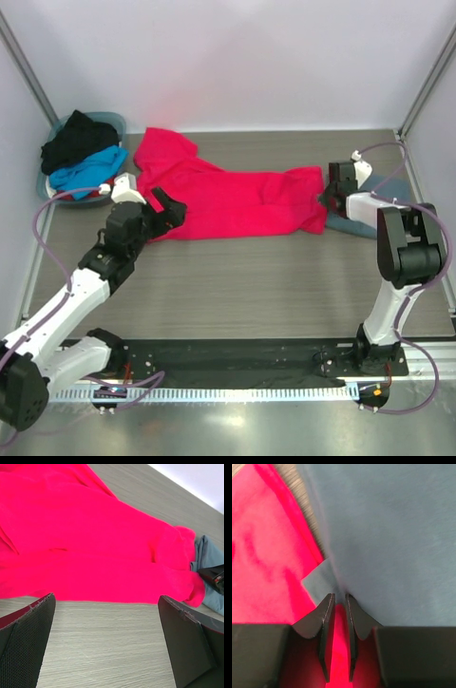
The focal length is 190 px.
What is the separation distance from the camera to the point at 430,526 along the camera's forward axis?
11.4 centimetres

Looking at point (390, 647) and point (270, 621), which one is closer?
point (390, 647)

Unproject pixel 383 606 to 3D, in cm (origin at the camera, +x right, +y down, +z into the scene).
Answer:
(2.7, 2.1, 13.0)

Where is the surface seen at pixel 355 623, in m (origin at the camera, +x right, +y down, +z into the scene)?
(0.005, 0.022, 0.088)

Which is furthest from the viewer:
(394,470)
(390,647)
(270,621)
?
(270,621)

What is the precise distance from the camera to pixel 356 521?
128 millimetres

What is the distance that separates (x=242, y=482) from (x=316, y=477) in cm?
7.3

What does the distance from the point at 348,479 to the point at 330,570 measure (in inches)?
2.64

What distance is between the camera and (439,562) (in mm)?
117

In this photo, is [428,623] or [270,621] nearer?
[428,623]

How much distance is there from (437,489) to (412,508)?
0.67 inches

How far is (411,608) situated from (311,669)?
0.284 ft

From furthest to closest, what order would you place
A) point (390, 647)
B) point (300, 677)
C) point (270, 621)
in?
point (270, 621) > point (300, 677) > point (390, 647)

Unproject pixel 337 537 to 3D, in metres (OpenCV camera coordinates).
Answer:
(-0.005, -0.028, 0.134)

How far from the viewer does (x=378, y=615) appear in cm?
13.2

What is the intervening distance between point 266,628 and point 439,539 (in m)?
0.112

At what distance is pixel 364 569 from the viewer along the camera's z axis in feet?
0.434

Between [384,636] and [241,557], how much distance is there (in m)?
0.179

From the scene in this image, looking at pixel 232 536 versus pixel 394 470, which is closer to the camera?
pixel 394 470

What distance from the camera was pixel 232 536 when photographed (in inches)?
6.89

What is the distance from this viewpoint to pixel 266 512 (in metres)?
0.164

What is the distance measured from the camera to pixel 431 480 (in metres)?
0.111

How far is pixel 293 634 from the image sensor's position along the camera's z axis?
0.039 meters
